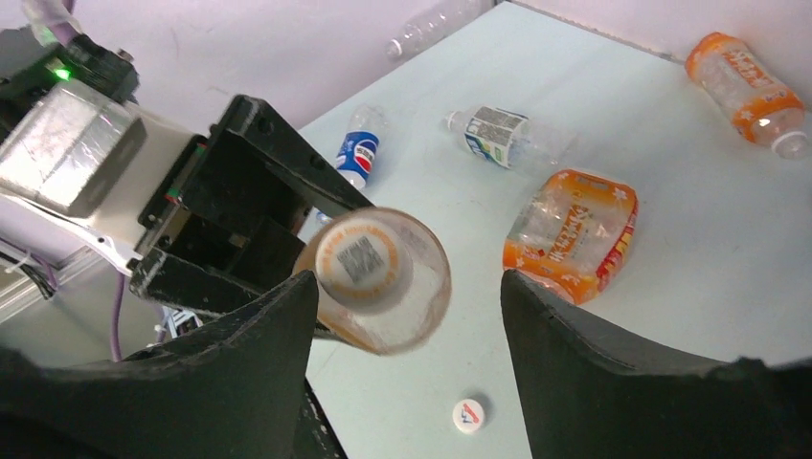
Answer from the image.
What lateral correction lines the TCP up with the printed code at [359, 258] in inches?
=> left by 0.6 inches
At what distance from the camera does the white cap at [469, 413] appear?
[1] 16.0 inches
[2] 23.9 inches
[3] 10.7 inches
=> 1
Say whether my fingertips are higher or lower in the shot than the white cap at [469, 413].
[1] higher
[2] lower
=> 1
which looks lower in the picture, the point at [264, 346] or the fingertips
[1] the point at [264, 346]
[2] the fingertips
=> 1
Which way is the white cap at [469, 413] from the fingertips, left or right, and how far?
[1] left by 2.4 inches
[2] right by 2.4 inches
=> 2
